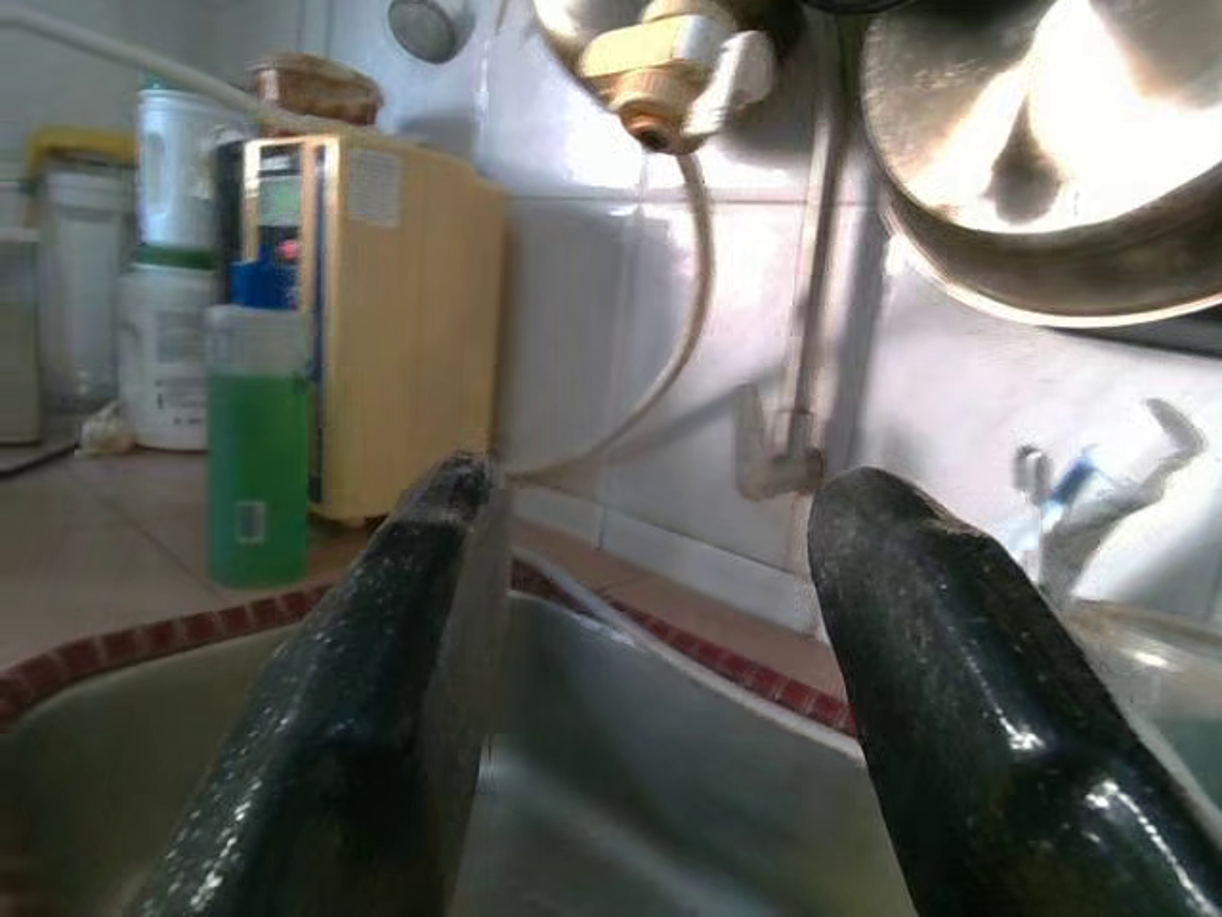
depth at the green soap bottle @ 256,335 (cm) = 45.4
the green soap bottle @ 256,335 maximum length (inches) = 7.8
